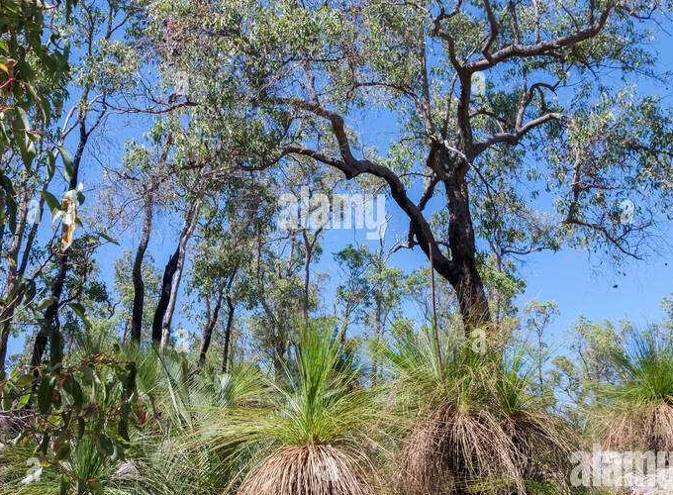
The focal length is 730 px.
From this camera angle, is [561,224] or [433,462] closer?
[433,462]

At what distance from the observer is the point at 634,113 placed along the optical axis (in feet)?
33.9

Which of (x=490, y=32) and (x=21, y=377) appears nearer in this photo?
(x=21, y=377)

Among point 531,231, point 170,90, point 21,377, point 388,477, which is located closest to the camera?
point 21,377

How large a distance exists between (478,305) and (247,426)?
3.93m

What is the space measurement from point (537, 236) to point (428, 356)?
8.58 meters

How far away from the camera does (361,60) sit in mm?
10533

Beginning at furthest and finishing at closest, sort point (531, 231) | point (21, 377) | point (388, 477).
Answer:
1. point (531, 231)
2. point (388, 477)
3. point (21, 377)

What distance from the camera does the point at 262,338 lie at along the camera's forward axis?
75.8 feet

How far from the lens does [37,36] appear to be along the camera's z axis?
2.39m

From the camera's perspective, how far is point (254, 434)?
15.9 ft

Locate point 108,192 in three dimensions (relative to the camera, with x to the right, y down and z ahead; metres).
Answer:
(-4.16, -0.99, 13.37)

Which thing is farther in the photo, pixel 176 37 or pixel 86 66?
pixel 86 66

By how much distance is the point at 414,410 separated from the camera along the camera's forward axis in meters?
4.95

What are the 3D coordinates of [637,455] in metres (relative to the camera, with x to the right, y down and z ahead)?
(2.80, 1.94, 6.81)

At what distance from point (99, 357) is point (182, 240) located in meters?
13.2

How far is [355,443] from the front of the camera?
4.57 metres

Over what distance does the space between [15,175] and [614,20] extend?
10740 millimetres

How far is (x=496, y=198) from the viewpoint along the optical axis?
42.6ft

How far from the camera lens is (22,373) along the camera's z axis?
88.1 inches

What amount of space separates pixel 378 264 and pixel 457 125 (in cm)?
1018

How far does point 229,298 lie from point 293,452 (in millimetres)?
15051

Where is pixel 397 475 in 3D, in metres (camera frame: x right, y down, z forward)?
(0.40, 1.50, 4.79)
